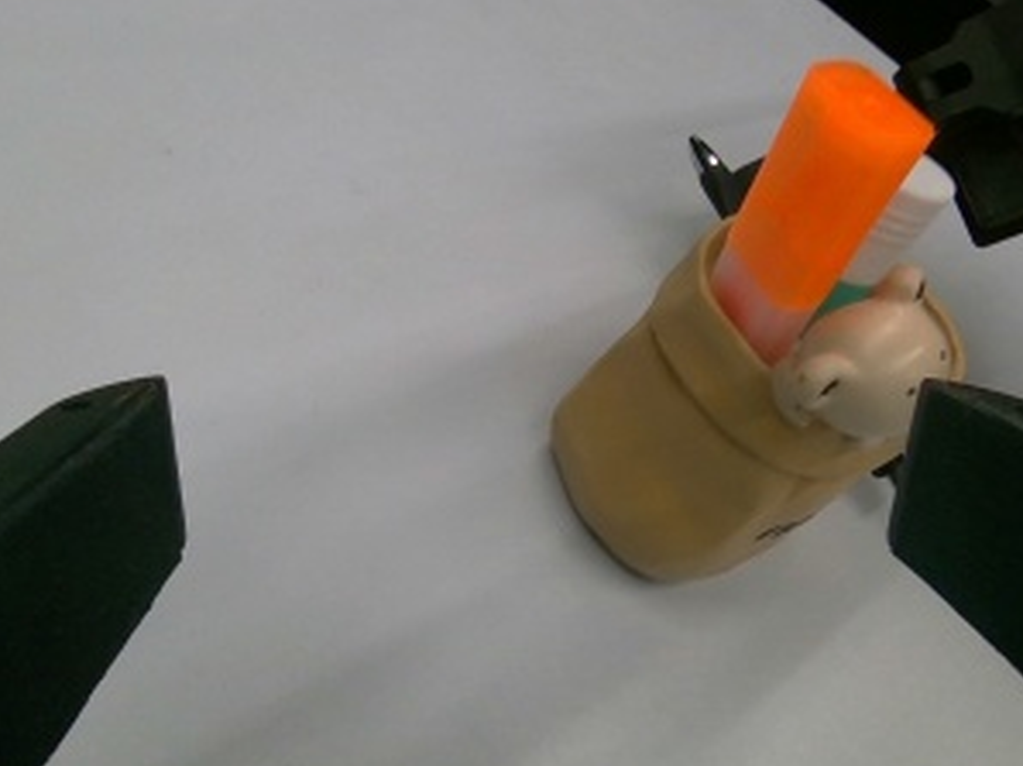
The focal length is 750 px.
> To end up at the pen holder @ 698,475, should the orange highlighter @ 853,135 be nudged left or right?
Left.
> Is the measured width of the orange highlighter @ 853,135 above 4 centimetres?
No.
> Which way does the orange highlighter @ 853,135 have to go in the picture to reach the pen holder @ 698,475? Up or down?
Down.
